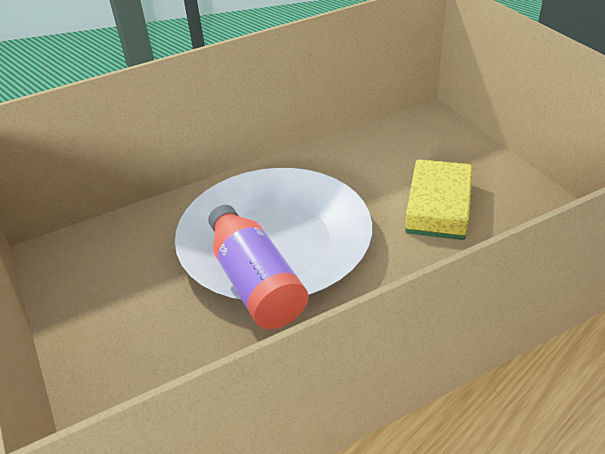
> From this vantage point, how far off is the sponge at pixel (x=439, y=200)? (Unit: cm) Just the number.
68.5
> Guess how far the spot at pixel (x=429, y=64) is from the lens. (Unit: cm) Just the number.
85.4
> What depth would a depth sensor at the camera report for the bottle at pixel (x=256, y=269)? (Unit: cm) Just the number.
55.9
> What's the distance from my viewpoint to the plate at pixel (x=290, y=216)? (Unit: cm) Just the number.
71.9
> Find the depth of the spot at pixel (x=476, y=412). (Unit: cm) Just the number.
53.1
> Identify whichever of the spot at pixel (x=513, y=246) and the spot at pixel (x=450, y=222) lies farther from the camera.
spot at pixel (x=450, y=222)
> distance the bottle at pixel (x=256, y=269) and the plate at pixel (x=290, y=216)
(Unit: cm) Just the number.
17.0
